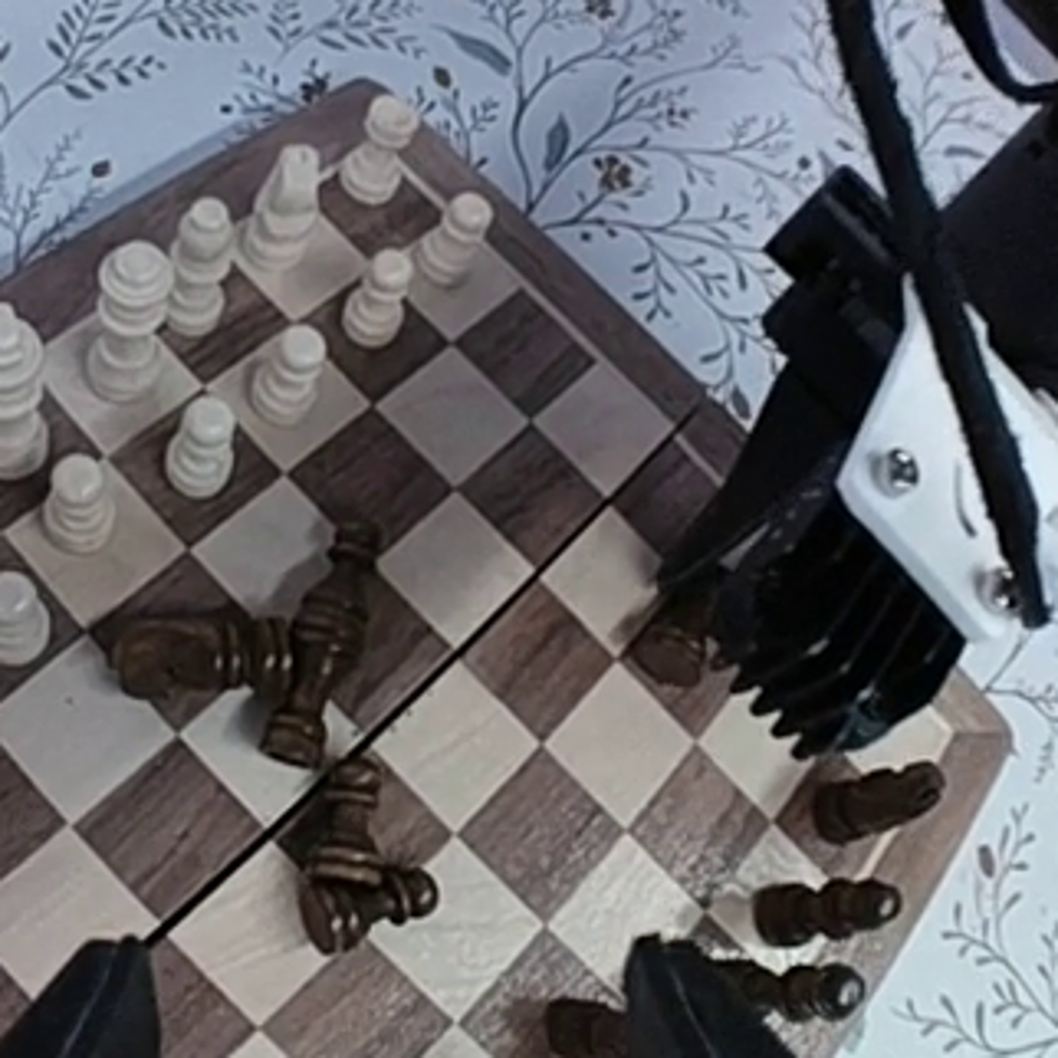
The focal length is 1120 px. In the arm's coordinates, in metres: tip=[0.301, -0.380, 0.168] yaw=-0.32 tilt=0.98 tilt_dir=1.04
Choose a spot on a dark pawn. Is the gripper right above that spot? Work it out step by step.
Dark pawn: pixel (869, 803)
Spot straight below the gripper: (200, 984)
Gap right in the image ≈ 0.155 m
Gap up in the image ≈ 0.037 m
Image right, in the arm's axes = (cos(yaw), sin(yaw)) = (cos(-0.32), sin(-0.32)) = (0.949, -0.315)
Image up, in the arm's axes = (-sin(yaw), cos(yaw)) = (0.315, 0.949)
Move = gap right × image right + gap up × image up = 0.155 × (0.949, -0.315) + 0.037 × (0.315, 0.949) = (0.159, -0.014) m
Goal = tip + move = (0.301, -0.380) + (0.159, -0.014) = (0.460, -0.394) m
Distance to move = √(0.159² + (-0.014)²) = 0.160 m
Lined up (within 0.02 m)? 0.160 ≥ 0.02, so no
